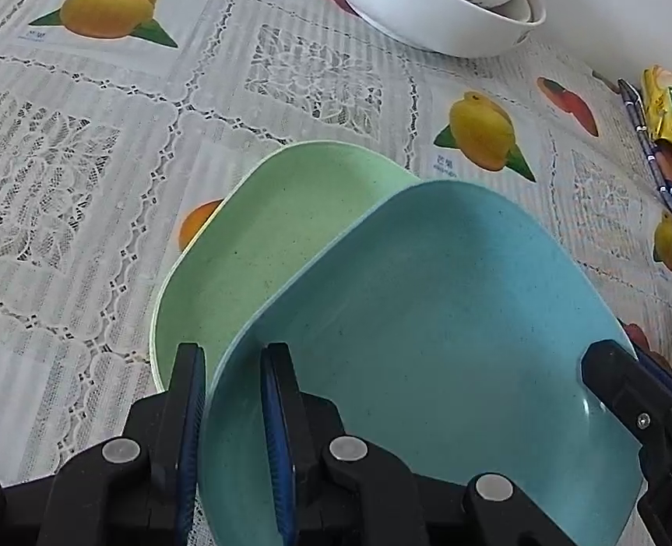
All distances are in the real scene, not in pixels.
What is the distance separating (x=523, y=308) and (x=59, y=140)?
0.20m

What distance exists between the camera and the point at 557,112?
370mm

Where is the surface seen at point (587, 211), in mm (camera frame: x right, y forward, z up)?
(193, 325, 41)

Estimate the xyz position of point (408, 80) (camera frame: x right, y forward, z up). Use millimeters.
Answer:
(51, 292, 122)

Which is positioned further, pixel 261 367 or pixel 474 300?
pixel 474 300

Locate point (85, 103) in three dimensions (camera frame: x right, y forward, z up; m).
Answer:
(-0.116, 0.193, 0.080)

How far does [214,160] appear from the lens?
20.9 centimetres

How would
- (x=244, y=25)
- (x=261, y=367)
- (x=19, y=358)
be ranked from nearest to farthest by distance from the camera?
(x=261, y=367), (x=19, y=358), (x=244, y=25)

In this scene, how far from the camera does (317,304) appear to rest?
0.427ft

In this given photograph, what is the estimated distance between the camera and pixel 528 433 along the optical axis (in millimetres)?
157

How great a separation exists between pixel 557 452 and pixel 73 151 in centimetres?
23.3

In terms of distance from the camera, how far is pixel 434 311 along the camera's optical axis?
155mm

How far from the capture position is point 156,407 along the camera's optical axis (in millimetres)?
90

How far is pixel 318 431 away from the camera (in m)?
0.09

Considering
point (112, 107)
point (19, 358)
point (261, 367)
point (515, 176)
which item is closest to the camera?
point (261, 367)

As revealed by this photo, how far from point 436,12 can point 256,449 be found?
0.855 ft

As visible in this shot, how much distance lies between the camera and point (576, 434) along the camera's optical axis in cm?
15.9

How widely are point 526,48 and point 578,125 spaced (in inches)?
3.69

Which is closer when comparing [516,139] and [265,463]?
[265,463]

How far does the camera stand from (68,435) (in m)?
0.14

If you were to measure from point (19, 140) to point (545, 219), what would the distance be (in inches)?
12.04

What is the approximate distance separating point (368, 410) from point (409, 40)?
257 mm

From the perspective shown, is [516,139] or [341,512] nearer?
[341,512]
